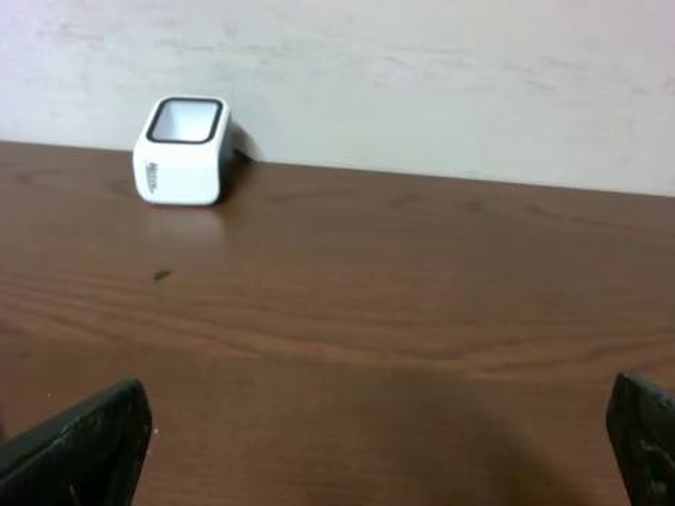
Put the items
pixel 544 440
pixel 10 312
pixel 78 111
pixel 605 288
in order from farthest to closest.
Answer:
pixel 78 111
pixel 605 288
pixel 10 312
pixel 544 440

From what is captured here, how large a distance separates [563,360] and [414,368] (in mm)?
111

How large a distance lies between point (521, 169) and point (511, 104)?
0.279ft

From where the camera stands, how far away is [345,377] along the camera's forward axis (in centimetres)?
30.6

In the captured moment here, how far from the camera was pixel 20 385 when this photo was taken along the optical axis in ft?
0.980

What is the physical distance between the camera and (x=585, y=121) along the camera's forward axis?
52.9 centimetres

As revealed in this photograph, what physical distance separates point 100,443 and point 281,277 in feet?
1.023

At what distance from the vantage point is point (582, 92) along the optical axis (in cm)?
51.1

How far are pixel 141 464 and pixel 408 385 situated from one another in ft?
0.733

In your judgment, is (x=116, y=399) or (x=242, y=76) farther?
(x=242, y=76)

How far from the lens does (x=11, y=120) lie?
0.633m

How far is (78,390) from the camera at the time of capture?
297mm

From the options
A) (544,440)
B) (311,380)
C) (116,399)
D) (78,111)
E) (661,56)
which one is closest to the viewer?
(116,399)

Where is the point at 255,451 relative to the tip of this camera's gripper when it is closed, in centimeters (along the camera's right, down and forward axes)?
(-5.2, 7.8, 16.6)

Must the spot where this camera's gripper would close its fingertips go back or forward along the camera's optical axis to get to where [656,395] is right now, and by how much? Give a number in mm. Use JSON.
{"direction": "back", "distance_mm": 20}

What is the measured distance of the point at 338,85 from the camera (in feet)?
1.801

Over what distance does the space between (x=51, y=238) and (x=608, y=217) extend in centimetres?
58.5

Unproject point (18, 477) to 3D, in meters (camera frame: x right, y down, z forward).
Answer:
(-0.047, 0.033, 0.070)

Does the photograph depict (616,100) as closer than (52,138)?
Yes

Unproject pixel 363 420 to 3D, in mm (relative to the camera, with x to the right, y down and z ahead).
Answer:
(16, 102, 277)

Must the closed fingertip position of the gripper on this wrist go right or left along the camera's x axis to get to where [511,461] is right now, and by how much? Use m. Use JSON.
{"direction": "right", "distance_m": 0.093}

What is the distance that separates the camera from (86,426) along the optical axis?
3.31 inches

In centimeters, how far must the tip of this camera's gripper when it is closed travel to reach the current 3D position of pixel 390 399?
20.6

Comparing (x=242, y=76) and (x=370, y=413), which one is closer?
(x=370, y=413)

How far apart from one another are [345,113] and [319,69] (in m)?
0.059

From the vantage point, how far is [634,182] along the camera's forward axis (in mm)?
558

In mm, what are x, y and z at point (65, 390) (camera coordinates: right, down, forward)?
(-169, 86, 297)
